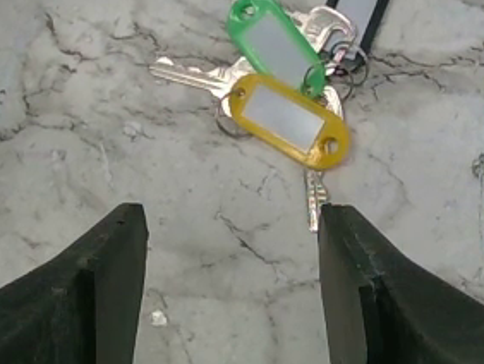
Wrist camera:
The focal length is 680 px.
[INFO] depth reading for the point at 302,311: 25 centimeters
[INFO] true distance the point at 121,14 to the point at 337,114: 10 centimeters
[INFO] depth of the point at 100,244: 12 centimeters
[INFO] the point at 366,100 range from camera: 25 centimeters
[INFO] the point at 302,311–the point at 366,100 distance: 8 centimeters
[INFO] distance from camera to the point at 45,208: 28 centimeters
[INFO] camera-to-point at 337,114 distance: 25 centimeters
